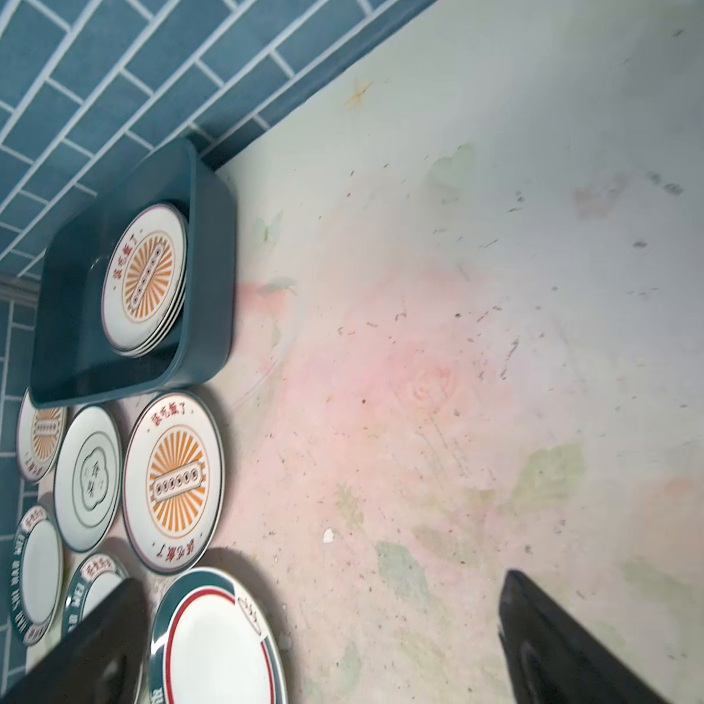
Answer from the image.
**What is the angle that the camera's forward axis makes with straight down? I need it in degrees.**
32

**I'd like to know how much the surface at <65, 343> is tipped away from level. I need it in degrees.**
79

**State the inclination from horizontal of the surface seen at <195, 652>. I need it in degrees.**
1

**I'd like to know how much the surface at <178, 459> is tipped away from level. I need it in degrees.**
2

